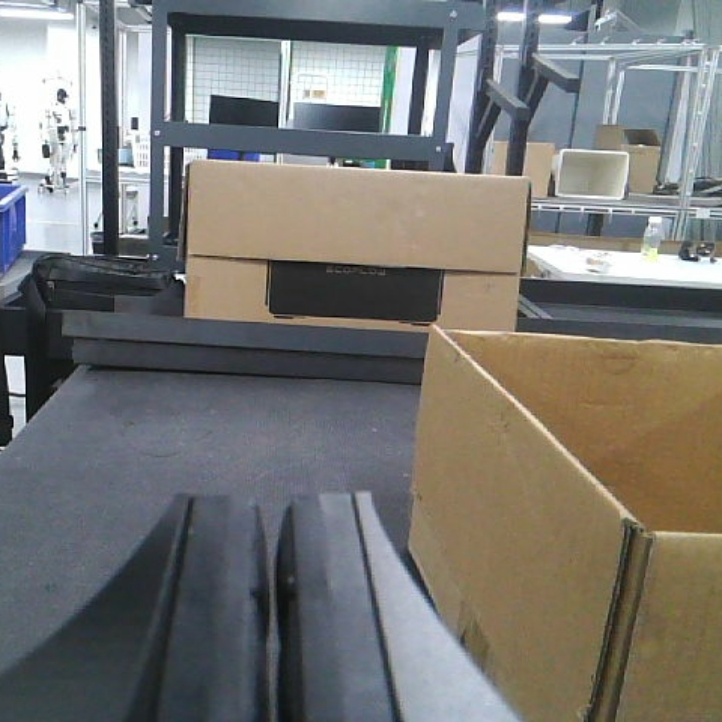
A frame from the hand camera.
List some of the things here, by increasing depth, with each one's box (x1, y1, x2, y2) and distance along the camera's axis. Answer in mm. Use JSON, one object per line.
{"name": "closed cardboard box", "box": [185, 161, 529, 331], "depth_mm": 1033}
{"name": "black bag", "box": [20, 254, 184, 420], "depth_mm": 1462}

